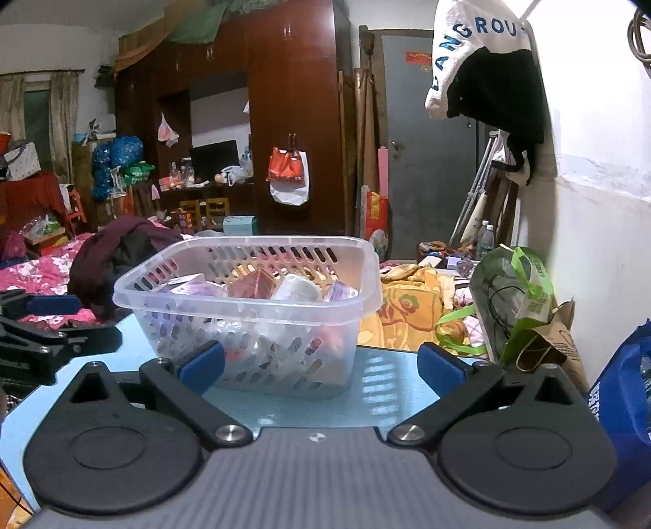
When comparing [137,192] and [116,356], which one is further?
[137,192]

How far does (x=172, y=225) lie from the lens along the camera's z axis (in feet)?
8.17

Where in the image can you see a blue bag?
[623, 407]

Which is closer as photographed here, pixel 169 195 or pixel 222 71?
pixel 222 71

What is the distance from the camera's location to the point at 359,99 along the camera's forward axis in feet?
7.47

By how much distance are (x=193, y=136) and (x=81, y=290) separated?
8.735 feet

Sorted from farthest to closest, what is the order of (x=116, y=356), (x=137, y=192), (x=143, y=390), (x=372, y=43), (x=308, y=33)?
(x=137, y=192) → (x=372, y=43) → (x=308, y=33) → (x=116, y=356) → (x=143, y=390)

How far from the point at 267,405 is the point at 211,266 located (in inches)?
9.12

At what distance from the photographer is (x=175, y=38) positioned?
206.0 centimetres

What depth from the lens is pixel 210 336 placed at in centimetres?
28.2

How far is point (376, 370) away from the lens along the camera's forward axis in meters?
0.35

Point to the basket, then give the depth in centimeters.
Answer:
[252, 301], 24.4 centimeters

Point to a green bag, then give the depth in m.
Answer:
[517,293], 0.795 m

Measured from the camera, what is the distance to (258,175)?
2.43 meters

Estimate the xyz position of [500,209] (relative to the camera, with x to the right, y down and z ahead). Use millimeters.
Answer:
(880, -313, 1296)

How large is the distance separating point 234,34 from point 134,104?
1434mm

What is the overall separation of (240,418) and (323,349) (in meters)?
0.12

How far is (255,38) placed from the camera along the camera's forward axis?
1.95m

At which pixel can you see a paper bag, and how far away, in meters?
(545,346), 0.561 meters

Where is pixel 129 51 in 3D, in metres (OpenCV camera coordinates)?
(-2.189, -2.524, 2.224)

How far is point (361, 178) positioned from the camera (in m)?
2.46
